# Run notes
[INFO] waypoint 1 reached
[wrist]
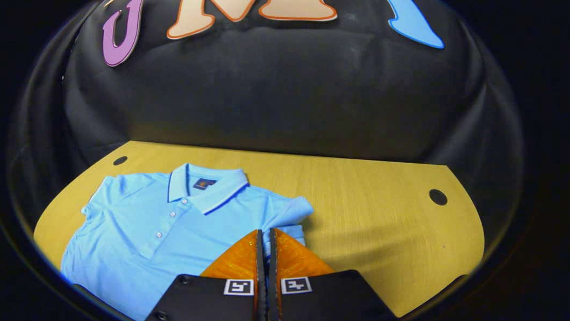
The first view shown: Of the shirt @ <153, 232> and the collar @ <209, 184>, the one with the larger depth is the collar.
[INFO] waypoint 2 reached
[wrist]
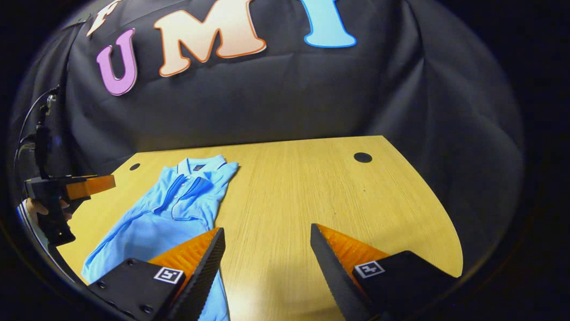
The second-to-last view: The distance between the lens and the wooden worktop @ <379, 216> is 0.241 m.
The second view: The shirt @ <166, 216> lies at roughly 0.311 m from the camera.
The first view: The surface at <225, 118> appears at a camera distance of 0.365 m.
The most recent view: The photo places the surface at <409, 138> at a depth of 0.615 m.
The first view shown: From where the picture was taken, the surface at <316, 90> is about 0.304 m away.
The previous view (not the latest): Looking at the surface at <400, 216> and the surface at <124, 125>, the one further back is the surface at <124, 125>.
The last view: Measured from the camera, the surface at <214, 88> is 0.470 m away.
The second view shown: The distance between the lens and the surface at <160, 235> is 0.263 m.
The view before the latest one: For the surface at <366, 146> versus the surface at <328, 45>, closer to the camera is the surface at <328, 45>.
